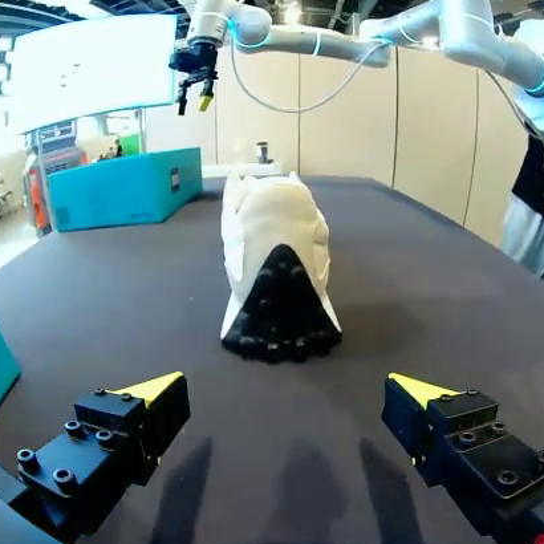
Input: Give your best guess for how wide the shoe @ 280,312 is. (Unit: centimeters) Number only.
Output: 7.0
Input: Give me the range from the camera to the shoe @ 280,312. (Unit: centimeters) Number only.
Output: 18.2
